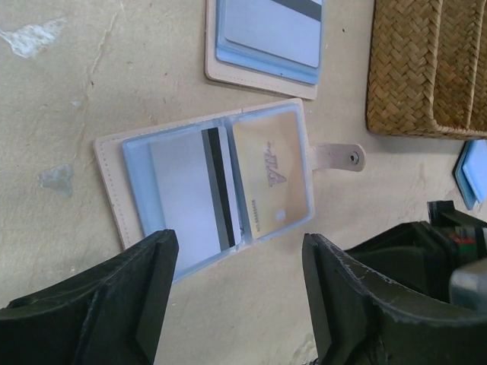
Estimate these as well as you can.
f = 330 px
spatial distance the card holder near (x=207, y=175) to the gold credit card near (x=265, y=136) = 5.0cm.
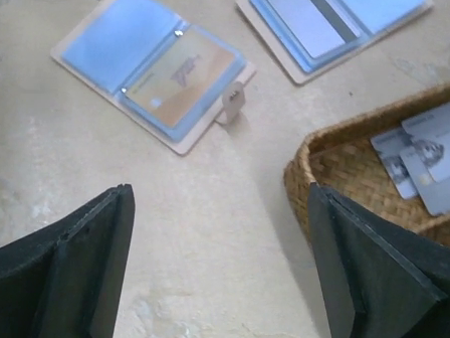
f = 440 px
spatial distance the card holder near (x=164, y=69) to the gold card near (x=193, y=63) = 2.6cm.
